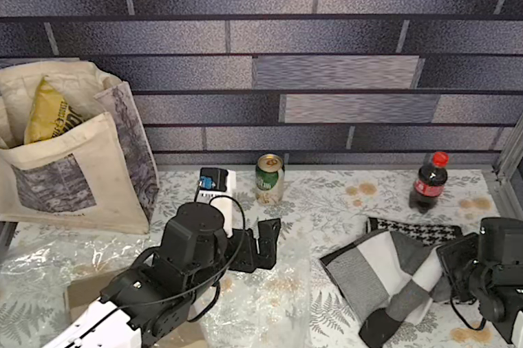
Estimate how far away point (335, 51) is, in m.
1.041
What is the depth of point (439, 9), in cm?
97.0
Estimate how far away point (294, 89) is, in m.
1.110
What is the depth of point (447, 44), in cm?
102.6
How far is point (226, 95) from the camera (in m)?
1.125
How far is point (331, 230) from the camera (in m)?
1.118
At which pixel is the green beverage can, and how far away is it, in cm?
(270, 168), 108.6 cm
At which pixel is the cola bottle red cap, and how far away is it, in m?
(431, 181), 1.068 m
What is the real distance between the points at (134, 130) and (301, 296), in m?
0.488
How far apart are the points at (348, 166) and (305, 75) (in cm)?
28.9
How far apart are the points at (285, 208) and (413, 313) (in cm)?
37.2
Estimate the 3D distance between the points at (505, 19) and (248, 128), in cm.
57.4
